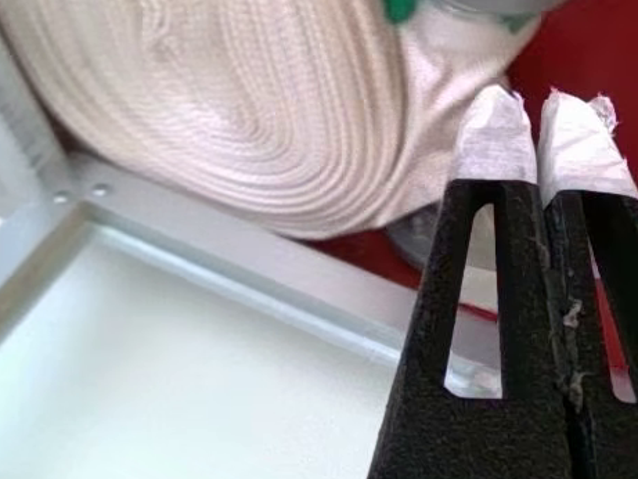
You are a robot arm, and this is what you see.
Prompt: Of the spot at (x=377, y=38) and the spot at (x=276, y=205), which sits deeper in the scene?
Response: The spot at (x=276, y=205)

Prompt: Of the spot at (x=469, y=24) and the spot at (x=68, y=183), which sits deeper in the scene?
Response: The spot at (x=68, y=183)

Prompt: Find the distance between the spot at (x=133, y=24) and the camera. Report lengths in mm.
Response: Approx. 403mm

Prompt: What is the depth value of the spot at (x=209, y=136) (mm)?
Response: Approx. 453mm

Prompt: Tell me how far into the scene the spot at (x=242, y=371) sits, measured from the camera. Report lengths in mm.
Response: Approx. 456mm

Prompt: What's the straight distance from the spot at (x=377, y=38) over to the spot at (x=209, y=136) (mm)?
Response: Approx. 134mm

